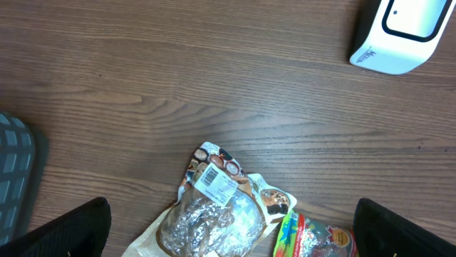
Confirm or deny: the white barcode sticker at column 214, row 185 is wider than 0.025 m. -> yep
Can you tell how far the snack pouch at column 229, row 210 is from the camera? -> The snack pouch at column 229, row 210 is at a depth of 0.302 m.
